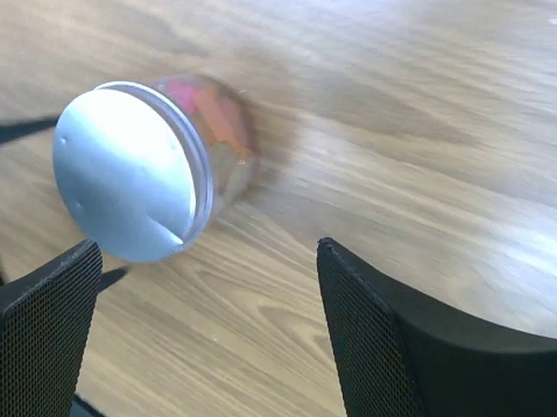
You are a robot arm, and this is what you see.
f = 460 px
The lidded round jar has a width of 104 mm.
